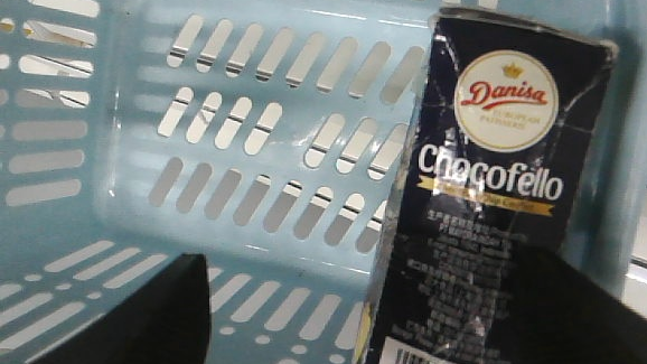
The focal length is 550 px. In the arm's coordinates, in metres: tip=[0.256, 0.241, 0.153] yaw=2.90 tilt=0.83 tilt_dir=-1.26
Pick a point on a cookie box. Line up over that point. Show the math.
Cookie box: pixel (493, 240)
Going straight down, the gripper lands at: (386, 296)
Gap right in the image ≈ 0.026 m
Gap up in the image ≈ 0.012 m
Image right, in the arm's axes = (cos(yaw), sin(yaw)) = (cos(2.90), sin(2.90)) = (-0.971, 0.239)
Image up, in the arm's axes = (-sin(yaw), cos(yaw)) = (-0.239, -0.971)
Move = gap right · image right + gap up · image up = 0.026 · (-0.971, 0.239) + 0.012 · (-0.239, -0.971) = (-0.028, -0.005) m
Target = tip + move = (0.256, 0.241) + (-0.028, -0.005) = (0.228, 0.236) m
Length of the move = √((-0.028)² + (-0.005)²) = 0.028 m
Already lined up (within 0.02 m)? 0.028 ≥ 0.02, so no
